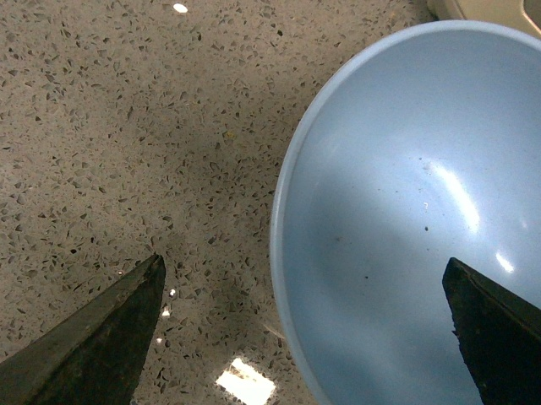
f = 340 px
Q1. From fingertips to the blue bowl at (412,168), what's the distance? Answer in cm.
A1. About 8 centimetres

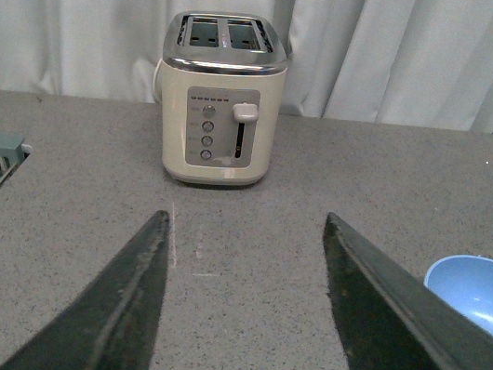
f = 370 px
Q2. From fingertips to the blue bowl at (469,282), what's the distance? Answer in cm.
A2. About 38 centimetres

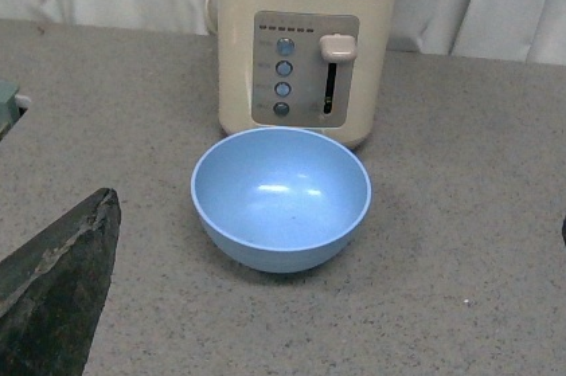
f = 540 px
Q3. From fingertips to the blue bowl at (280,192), what's the distance? Answer in cm.
A3. About 37 centimetres

